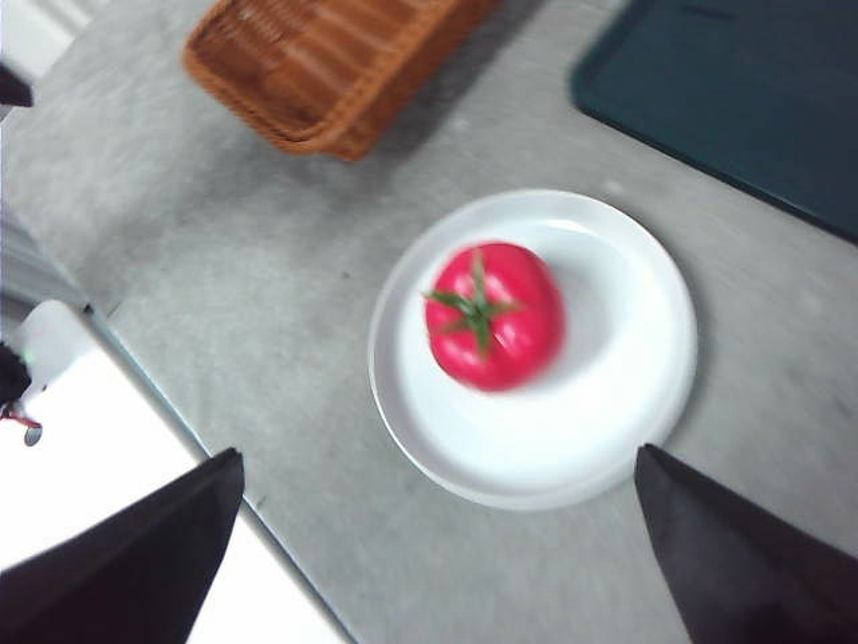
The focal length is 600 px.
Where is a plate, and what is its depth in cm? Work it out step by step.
Location: (617, 403)
Edge pixels: (415, 465), (649, 232)
Size in pixels = √((649 - 415)² + (465 - 232)²) = 330 px
Physical size ≈ 18.5 cm
Depth = focal length × physical size / size in pixels = 600 × 18.5 / 330 = 33.6 cm
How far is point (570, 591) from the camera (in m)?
0.306
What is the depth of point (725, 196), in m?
0.346
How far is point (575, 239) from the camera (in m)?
0.366
